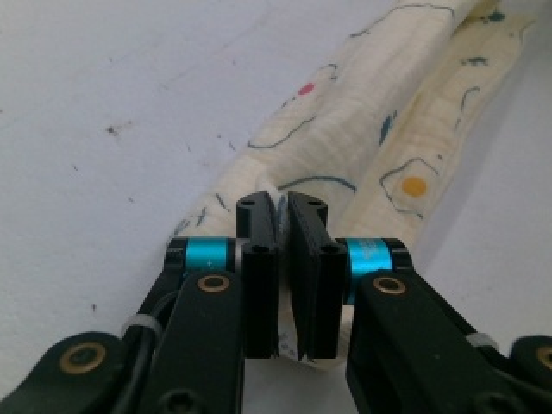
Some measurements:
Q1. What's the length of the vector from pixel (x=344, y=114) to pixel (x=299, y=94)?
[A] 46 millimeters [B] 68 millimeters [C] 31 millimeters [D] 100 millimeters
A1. [B] 68 millimeters

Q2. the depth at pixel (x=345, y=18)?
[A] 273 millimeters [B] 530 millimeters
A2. [A] 273 millimeters

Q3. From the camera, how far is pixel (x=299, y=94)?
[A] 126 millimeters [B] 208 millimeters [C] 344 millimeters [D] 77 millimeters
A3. [B] 208 millimeters

